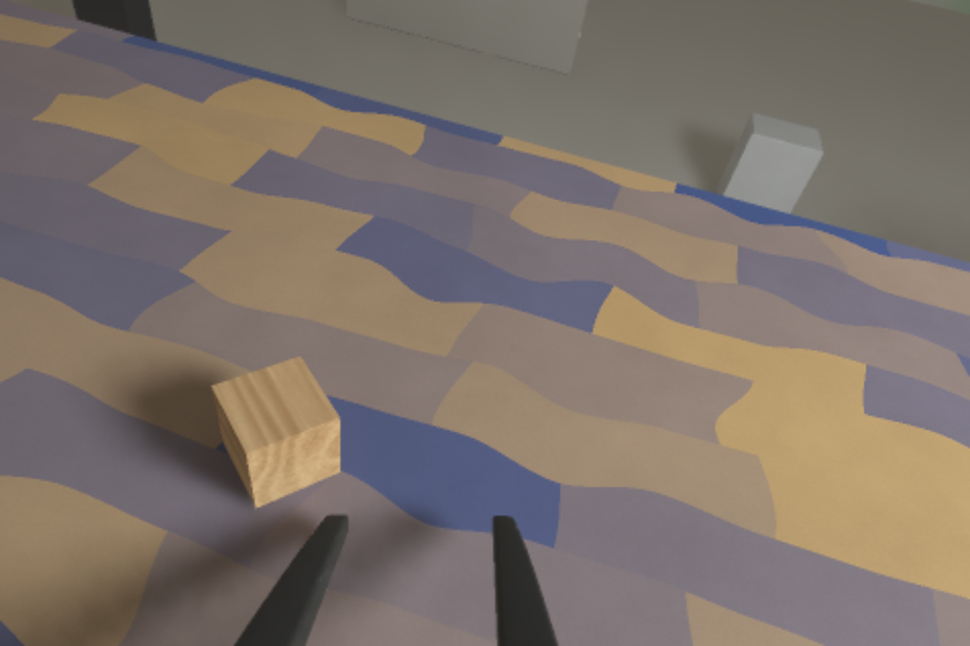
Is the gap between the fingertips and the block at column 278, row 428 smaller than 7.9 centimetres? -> yes
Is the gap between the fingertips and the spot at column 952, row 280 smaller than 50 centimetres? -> yes
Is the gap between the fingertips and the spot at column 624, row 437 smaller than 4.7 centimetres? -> no
